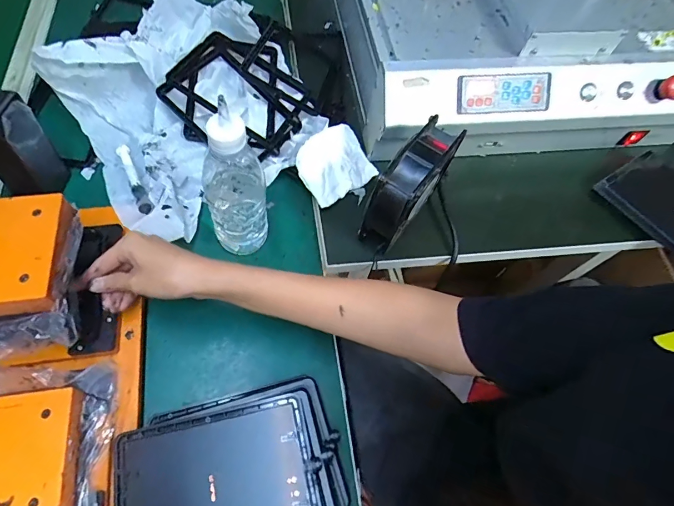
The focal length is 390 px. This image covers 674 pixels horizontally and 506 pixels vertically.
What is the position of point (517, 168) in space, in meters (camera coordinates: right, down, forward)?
(0.253, -0.120, 0.582)

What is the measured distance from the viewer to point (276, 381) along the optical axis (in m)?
0.411

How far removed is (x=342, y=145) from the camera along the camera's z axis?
1.696 ft

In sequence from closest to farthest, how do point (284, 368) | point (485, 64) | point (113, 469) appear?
1. point (113, 469)
2. point (284, 368)
3. point (485, 64)

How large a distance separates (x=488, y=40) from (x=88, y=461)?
61.2 centimetres

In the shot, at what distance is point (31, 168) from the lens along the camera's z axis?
1.347 ft

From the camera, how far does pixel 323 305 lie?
35.3 cm

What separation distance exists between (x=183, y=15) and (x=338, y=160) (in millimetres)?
292

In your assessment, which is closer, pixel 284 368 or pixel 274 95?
pixel 284 368

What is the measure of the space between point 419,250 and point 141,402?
34.4cm

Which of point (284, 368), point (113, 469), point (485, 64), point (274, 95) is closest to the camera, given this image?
point (113, 469)

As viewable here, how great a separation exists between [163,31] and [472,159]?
1.494ft

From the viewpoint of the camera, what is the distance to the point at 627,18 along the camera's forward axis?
1.828ft

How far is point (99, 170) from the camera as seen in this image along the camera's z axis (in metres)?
0.496

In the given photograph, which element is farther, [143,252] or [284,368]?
[284,368]

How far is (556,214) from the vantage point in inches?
21.06

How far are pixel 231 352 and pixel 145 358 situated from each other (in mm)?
87

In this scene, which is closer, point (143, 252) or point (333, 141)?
point (143, 252)

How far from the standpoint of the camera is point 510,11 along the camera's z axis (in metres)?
0.537

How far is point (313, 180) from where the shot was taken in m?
0.489

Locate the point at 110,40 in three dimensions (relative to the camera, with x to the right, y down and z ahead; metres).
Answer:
(-0.289, -0.271, 0.476)

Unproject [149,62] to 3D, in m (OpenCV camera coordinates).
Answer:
(-0.243, -0.246, 0.487)

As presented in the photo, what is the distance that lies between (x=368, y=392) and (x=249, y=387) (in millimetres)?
229
